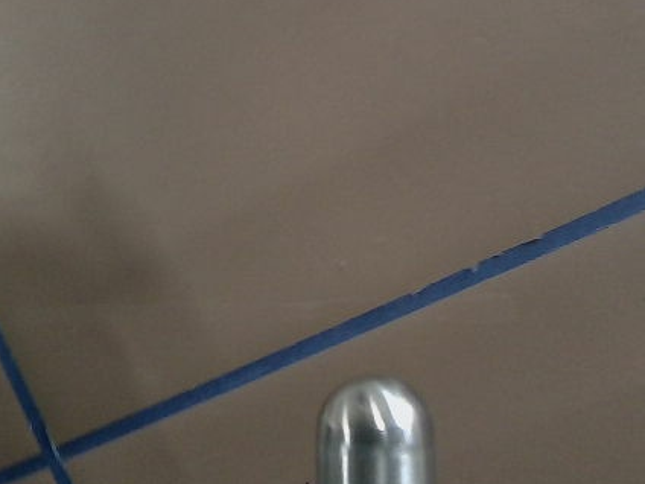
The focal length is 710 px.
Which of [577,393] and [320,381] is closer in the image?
[577,393]

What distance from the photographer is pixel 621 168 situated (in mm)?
329

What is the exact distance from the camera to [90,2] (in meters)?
0.39

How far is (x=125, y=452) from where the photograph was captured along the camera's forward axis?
1.338ft

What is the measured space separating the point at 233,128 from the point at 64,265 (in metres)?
0.13

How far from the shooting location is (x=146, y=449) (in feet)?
1.33

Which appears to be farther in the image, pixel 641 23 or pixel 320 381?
pixel 320 381

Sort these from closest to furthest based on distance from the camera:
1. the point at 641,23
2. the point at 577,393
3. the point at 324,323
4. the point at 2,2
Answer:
the point at 641,23, the point at 577,393, the point at 324,323, the point at 2,2

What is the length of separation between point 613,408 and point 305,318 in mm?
157

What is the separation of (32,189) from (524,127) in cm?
27.2

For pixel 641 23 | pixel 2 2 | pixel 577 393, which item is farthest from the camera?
pixel 2 2

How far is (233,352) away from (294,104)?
0.14 metres

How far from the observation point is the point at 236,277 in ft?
1.25

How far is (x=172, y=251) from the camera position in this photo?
38.8cm

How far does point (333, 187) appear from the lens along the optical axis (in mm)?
363

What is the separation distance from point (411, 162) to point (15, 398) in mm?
270

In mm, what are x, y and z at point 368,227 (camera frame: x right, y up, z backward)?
(24, 7, -361)

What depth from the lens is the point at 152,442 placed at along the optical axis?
0.40 meters

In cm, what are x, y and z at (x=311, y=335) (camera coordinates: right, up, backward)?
(-0.6, -4.9, -37.4)

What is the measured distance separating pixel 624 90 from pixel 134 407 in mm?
306

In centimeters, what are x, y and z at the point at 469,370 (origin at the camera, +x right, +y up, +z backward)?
(7.3, -6.4, -35.6)

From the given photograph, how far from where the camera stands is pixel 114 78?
387 millimetres

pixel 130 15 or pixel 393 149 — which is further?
pixel 130 15
